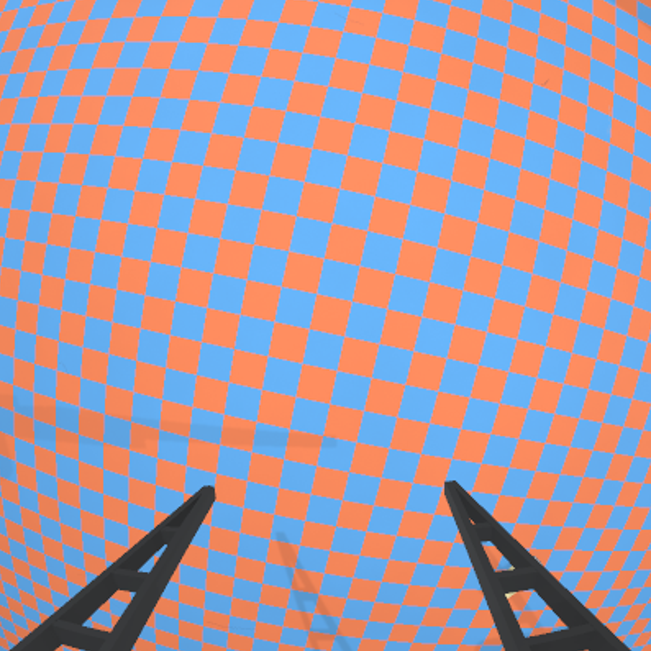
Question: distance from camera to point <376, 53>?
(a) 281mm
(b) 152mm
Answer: (b) 152mm

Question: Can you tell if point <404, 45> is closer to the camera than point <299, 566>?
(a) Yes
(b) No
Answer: (a) Yes

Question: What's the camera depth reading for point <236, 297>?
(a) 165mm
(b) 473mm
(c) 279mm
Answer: (a) 165mm

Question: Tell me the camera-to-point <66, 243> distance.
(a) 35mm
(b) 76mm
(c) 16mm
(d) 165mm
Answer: (d) 165mm

